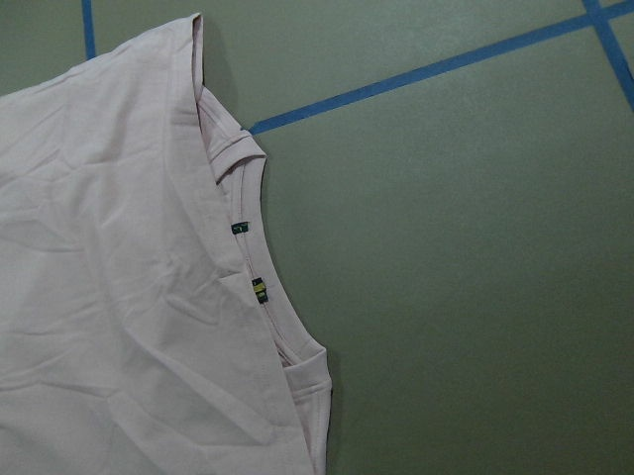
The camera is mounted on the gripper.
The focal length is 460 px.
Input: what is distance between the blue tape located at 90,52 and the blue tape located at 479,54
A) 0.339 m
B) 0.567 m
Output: A
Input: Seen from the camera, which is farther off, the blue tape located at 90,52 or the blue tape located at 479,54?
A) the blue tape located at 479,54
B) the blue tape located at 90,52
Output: B
